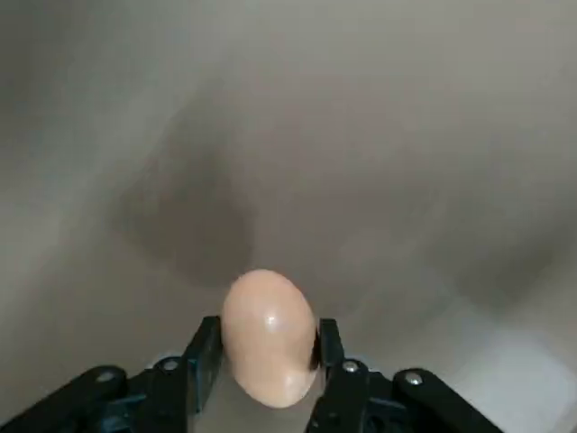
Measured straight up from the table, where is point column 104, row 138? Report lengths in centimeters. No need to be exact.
0 centimetres
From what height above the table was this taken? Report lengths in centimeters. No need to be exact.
18 centimetres
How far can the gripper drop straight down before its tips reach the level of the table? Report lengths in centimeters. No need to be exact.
4 centimetres
